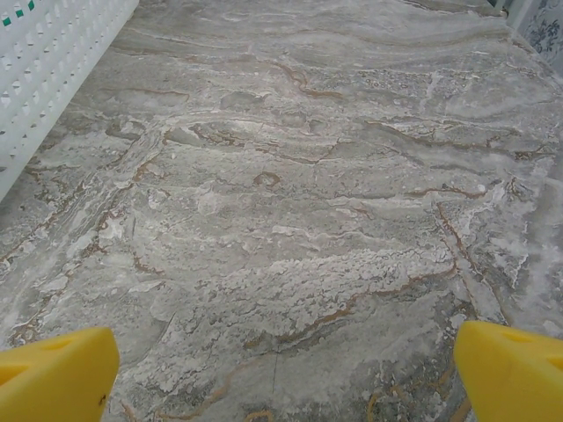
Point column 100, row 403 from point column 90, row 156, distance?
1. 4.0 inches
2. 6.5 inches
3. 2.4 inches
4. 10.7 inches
2. 6.5 inches
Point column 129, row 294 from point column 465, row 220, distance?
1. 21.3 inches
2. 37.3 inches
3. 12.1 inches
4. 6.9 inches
4. 6.9 inches
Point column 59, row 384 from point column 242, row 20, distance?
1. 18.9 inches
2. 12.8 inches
2. 12.8 inches
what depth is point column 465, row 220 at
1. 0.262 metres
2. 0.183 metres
2. 0.183 metres
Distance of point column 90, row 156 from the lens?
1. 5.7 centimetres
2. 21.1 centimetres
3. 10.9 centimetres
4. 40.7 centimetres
2. 21.1 centimetres
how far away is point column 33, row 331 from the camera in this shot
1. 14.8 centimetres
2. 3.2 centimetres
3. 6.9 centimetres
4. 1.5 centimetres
1. 14.8 centimetres
